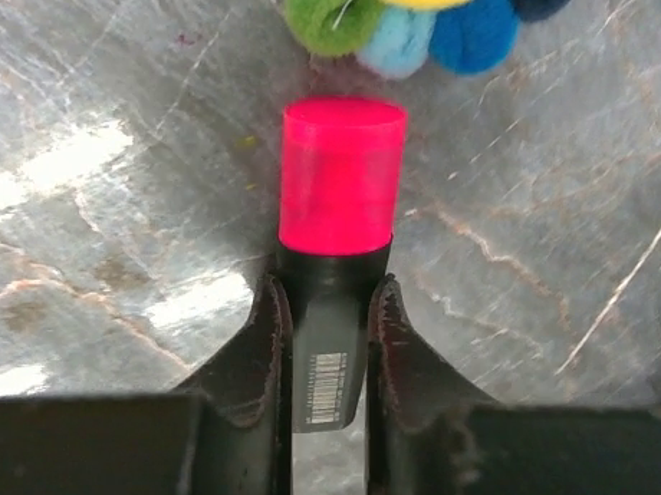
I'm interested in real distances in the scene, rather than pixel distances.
Q: How far from the point at (638,389) is the point at (240,109)? Roughly is fine. Use a full sentence.
A: The straight-line distance between the point at (240,109) and the point at (638,389) is 20 cm.
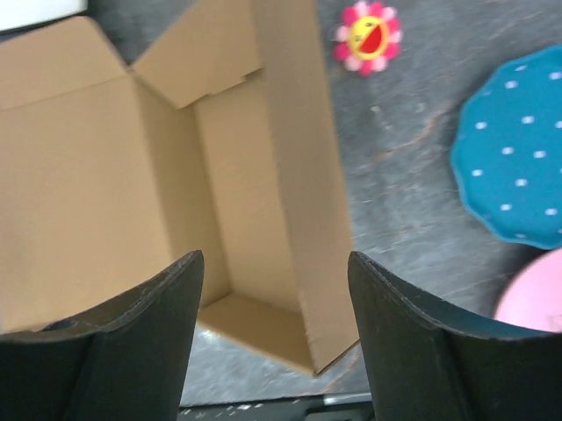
Q: How far from the point at (251,358) is the point at (219,151)? Roughly is fine. Use a full sentence.
A: The straight-line distance between the point at (219,151) and the point at (251,358) is 25 cm.
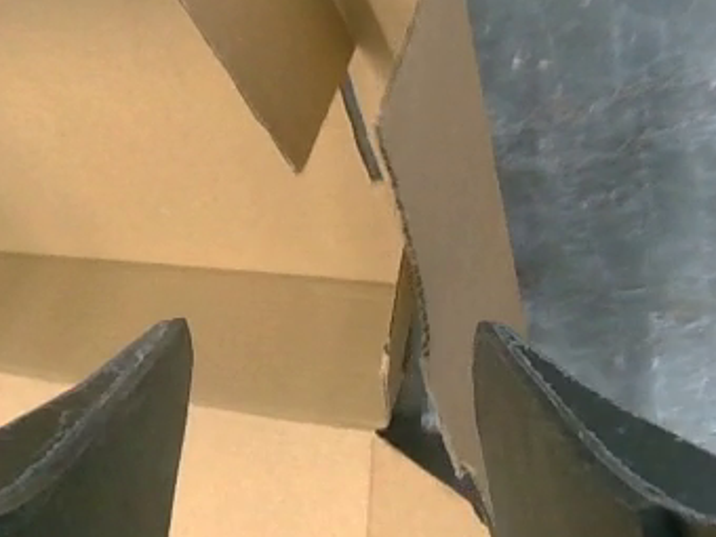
Q: How far from the point at (493,481) is the point at (683,466)? Roughly is fine. Use a full sentence.
A: The straight-line distance between the point at (683,466) and the point at (493,481) is 5 cm.
